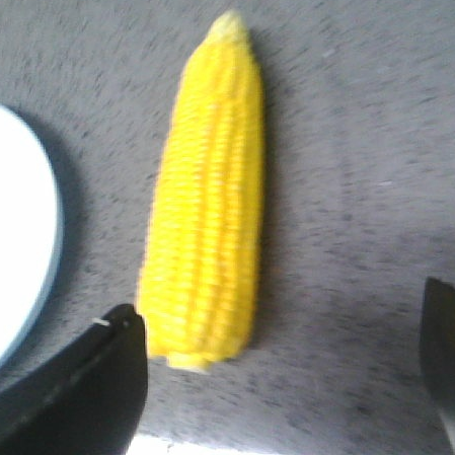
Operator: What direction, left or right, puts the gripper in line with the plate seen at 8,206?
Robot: left
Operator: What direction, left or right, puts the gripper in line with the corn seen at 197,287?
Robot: left
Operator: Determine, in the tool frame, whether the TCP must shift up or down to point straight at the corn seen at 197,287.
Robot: down
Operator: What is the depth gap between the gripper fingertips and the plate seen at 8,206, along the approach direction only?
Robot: 159mm
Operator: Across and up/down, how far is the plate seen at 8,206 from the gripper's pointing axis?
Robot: 152mm to the left, then 29mm down
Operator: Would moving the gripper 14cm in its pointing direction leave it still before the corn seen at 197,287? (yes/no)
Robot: no
